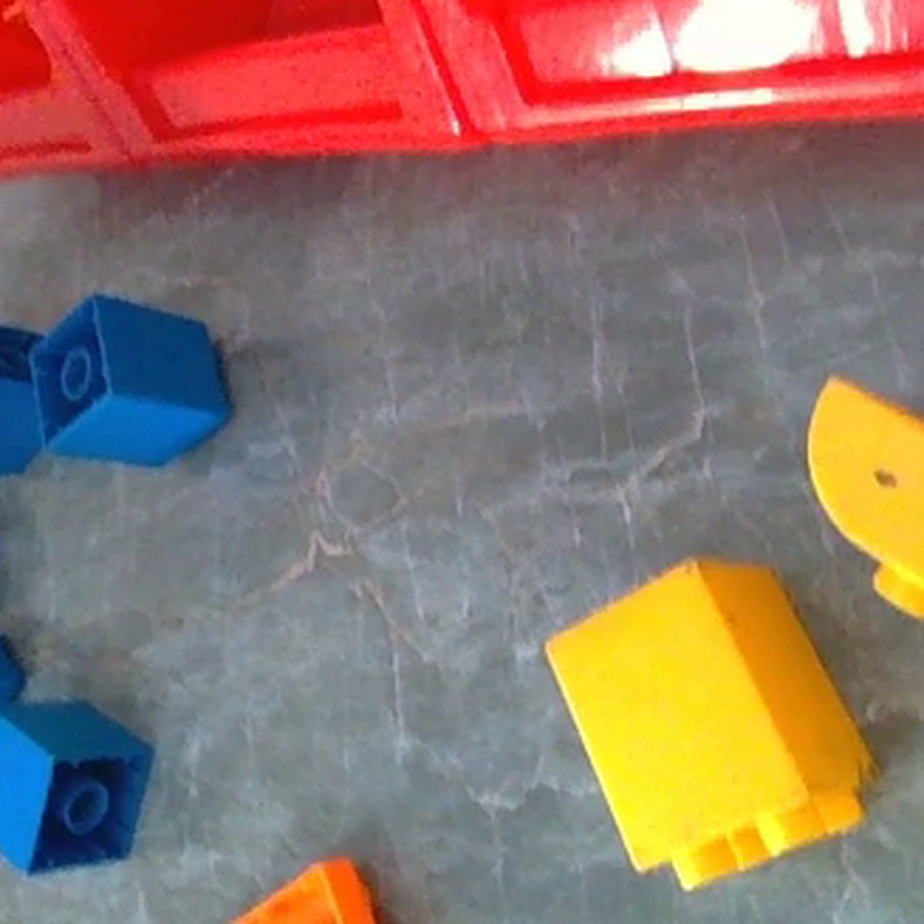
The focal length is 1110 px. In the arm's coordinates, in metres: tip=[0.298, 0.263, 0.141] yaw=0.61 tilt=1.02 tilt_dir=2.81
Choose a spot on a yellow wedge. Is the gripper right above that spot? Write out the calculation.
Yellow wedge: pixel (705, 713)
Going straight down, the gripper lands at: (901, 728)
Gap right in the picture ≈ -0.019 m
Gap up in the picture ≈ 0.003 m
Picture right, in the arm's axes = (cos(yaw), sin(yaw)) = (cos(0.61), sin(0.61)) = (0.820, 0.573)
Picture up, in the arm's axes = (-sin(yaw), cos(yaw)) = (-0.573, 0.820)
Move = gap right × picture right + gap up × picture up = -0.019 × (0.820, 0.573) + 0.003 × (-0.573, 0.820) = (-0.017, -0.008) m
New position = tip + move = (0.298, 0.263) + (-0.017, -0.008) = (0.281, 0.255) m
Distance to move = √((-0.017)² + (-0.008)²) = 0.019 m
Lined up (within 0.02 m)? 0.019 < 0.02, so yes
